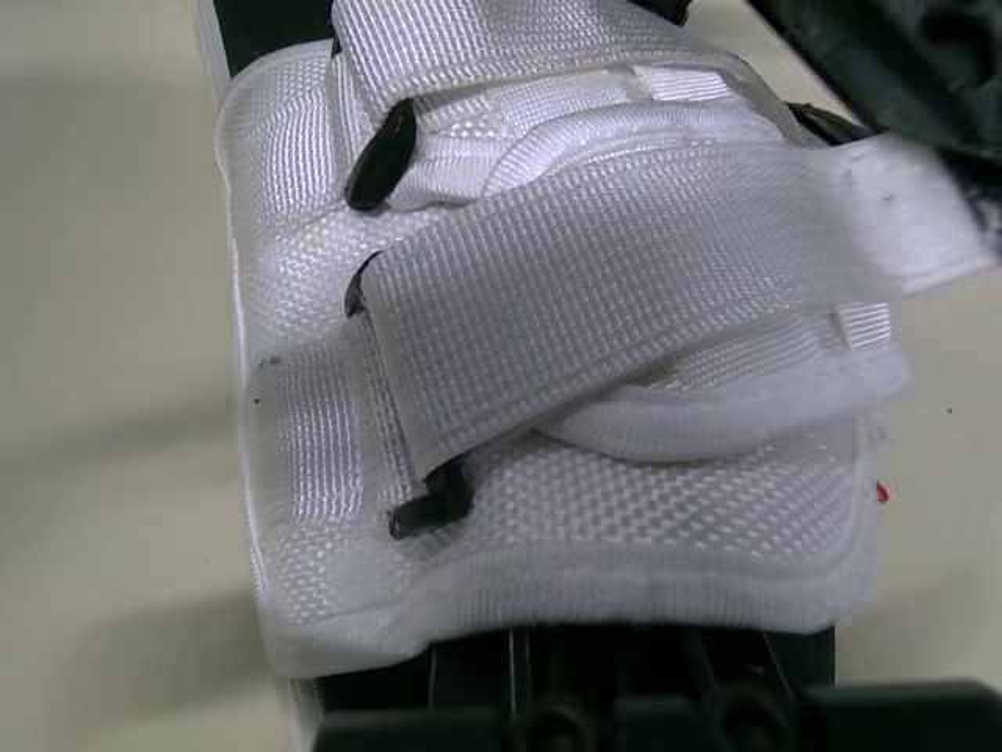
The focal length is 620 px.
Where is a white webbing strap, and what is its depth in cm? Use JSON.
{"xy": [561, 285], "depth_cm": 6.3}
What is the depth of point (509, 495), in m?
0.065
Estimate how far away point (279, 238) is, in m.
0.081
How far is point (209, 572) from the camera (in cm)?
9.0
